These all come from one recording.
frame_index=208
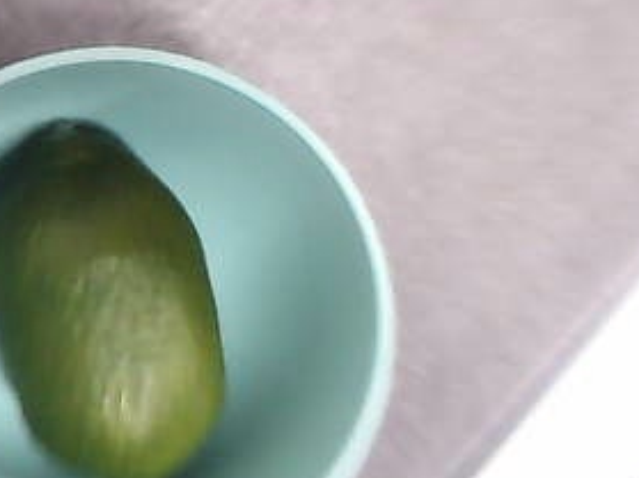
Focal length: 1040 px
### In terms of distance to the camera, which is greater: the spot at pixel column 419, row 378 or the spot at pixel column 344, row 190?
The spot at pixel column 419, row 378.

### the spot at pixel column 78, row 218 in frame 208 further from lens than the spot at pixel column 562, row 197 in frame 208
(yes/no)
No.

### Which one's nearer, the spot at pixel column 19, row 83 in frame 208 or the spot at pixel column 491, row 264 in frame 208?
The spot at pixel column 19, row 83 in frame 208.

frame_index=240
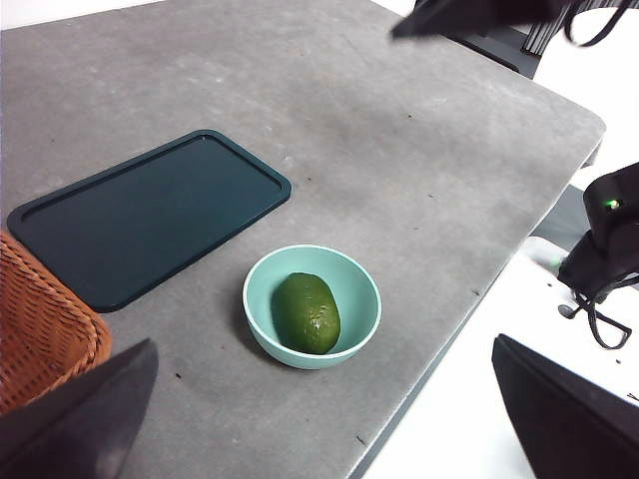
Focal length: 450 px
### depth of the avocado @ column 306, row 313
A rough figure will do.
389 mm.

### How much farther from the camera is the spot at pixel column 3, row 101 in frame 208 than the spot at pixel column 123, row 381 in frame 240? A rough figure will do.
122 mm.

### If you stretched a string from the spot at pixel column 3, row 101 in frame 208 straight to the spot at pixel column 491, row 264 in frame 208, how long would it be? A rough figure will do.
150 mm.

